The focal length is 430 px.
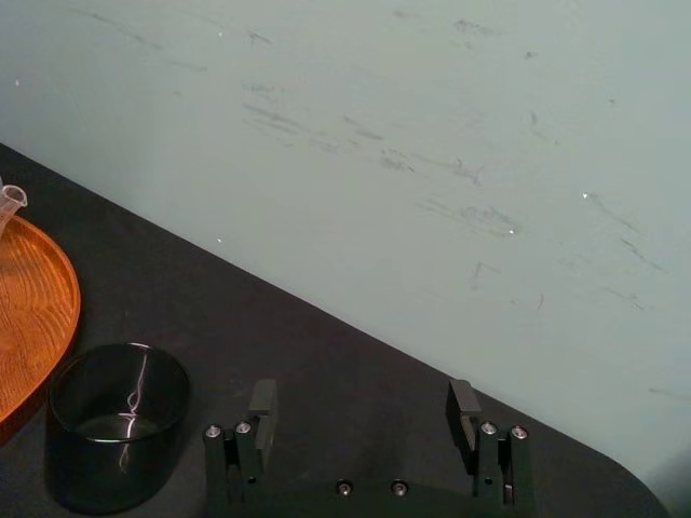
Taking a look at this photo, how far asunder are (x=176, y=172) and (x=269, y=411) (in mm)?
377

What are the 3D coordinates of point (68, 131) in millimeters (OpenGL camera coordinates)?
(-323, 155, -486)

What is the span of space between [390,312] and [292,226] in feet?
0.45

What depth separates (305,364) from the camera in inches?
14.63

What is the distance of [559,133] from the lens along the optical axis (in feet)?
1.14

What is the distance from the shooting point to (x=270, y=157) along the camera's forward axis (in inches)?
16.78

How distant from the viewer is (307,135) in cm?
40.8

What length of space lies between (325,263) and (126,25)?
313 mm

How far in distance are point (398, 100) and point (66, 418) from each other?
335mm

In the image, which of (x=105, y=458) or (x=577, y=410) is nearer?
(x=105, y=458)

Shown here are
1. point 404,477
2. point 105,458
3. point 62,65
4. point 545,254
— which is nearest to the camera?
point 105,458

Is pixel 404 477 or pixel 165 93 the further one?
pixel 165 93

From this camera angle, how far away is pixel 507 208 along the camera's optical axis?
37.8 centimetres

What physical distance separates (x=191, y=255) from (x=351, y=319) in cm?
18.6

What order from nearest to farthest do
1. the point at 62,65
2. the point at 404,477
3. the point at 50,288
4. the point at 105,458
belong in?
the point at 105,458 < the point at 404,477 < the point at 50,288 < the point at 62,65

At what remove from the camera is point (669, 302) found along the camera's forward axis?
36.5cm

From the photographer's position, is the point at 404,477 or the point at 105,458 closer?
the point at 105,458

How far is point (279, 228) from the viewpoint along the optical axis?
17.70 inches

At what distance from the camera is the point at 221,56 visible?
407mm

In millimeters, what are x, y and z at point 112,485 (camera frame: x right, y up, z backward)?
(-115, -107, -205)

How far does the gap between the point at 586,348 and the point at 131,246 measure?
458 millimetres

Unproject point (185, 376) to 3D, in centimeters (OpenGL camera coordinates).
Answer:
(-9.1, -6.2, -23.8)

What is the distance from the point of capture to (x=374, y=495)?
120mm
